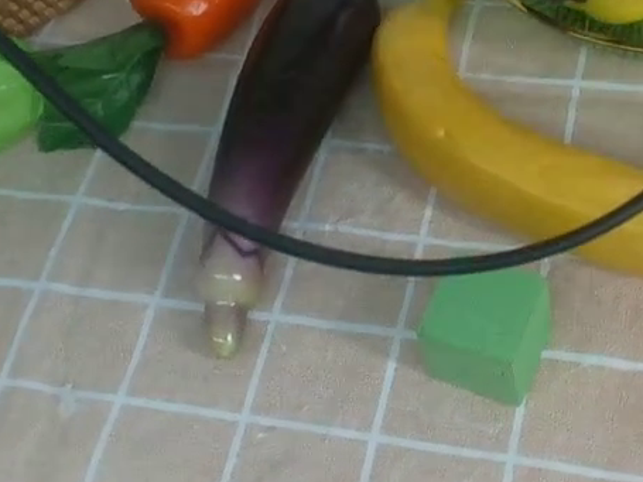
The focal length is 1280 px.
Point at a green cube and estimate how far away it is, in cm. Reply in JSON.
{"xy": [484, 328], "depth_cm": 42.5}
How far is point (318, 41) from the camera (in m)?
0.512
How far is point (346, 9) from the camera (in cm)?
52.2
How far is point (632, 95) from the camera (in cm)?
51.3
